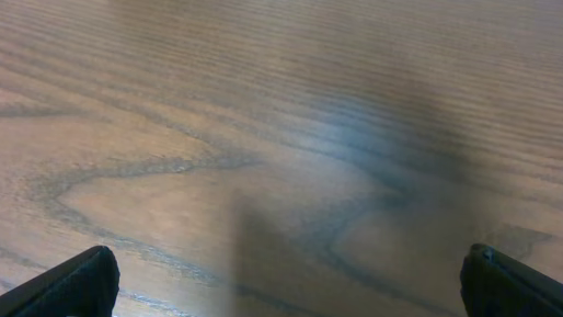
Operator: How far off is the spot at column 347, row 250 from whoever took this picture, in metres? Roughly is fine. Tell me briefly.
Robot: I'd estimate 0.18 meters.
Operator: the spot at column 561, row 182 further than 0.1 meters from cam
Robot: Yep
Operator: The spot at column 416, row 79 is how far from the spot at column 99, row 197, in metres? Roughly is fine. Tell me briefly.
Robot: They're about 0.19 meters apart.
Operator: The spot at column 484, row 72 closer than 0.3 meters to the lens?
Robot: Yep
